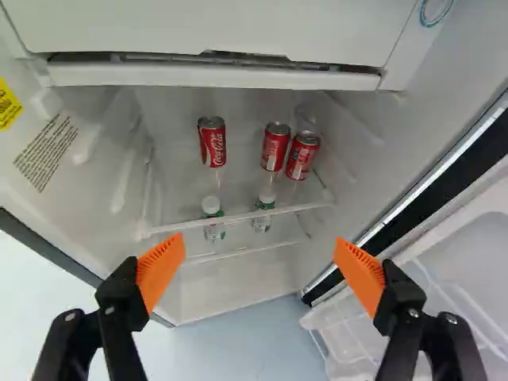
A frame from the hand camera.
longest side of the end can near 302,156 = 112 millimeters
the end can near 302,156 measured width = 55 millimeters
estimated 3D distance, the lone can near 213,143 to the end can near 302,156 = 191 millimeters
